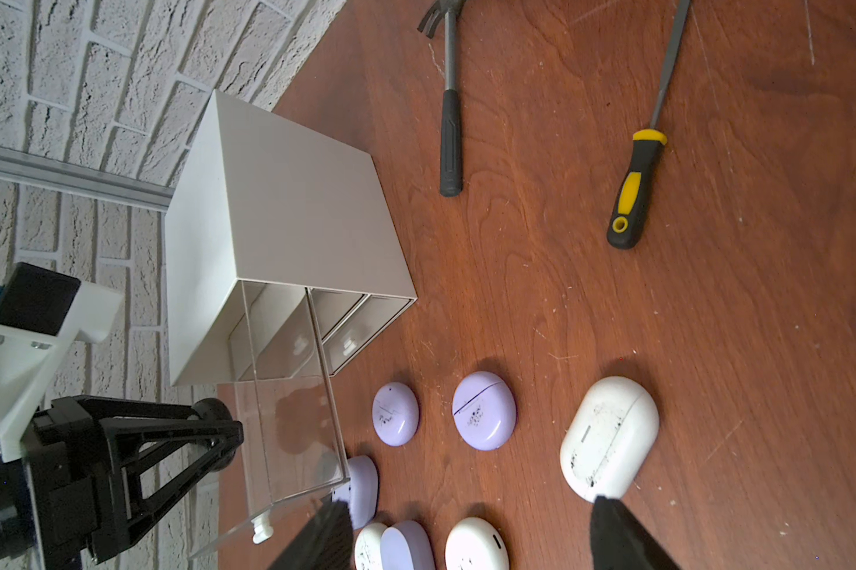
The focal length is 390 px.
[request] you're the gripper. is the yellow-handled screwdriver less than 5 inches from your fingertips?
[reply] No.
